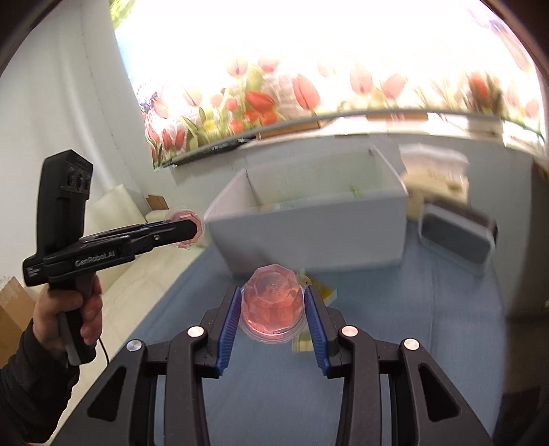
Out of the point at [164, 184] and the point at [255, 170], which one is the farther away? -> point at [164, 184]
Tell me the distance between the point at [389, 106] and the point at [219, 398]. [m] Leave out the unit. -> 0.632
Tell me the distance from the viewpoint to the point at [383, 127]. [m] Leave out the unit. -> 0.431
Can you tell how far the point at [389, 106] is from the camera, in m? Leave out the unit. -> 0.368
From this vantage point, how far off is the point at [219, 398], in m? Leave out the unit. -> 0.199
